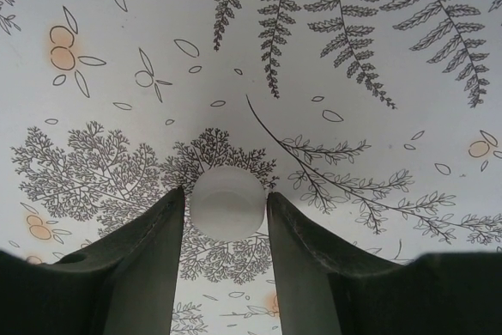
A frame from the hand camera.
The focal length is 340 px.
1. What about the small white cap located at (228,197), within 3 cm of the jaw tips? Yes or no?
yes
